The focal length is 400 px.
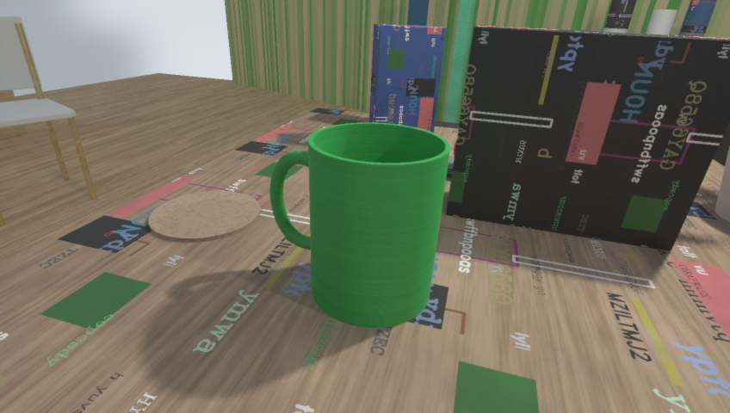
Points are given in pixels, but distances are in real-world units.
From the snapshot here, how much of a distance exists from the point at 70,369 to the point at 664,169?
0.457m

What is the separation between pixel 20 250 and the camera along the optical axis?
1627mm

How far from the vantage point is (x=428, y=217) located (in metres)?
0.240

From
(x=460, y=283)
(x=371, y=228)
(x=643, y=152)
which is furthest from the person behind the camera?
(x=643, y=152)

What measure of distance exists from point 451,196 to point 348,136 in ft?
0.522

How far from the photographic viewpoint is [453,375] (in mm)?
230

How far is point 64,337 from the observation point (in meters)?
0.244

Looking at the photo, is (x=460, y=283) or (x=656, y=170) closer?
(x=460, y=283)

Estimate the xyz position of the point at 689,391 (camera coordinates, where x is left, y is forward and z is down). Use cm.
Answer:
(-18.7, 22.8, 10.6)

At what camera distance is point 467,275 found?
0.320 metres

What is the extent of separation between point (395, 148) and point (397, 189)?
83 mm

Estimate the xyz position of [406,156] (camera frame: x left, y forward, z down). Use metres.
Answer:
(-0.031, 0.293, -0.037)

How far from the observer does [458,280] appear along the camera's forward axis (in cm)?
31.4

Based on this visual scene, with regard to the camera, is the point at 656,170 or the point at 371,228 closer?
the point at 371,228

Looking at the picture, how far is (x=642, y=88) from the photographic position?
32.0 centimetres

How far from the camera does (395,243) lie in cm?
23.5

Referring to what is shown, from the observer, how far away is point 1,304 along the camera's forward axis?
26.8cm

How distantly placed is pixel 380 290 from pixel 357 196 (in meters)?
0.066

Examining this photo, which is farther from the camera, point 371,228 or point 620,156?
point 620,156

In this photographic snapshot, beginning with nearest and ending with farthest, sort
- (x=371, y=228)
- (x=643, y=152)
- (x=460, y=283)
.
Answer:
(x=371, y=228) < (x=460, y=283) < (x=643, y=152)

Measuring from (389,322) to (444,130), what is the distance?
0.524 metres

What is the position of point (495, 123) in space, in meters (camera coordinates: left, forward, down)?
(-0.120, 0.363, -0.076)

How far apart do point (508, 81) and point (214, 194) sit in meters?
0.315
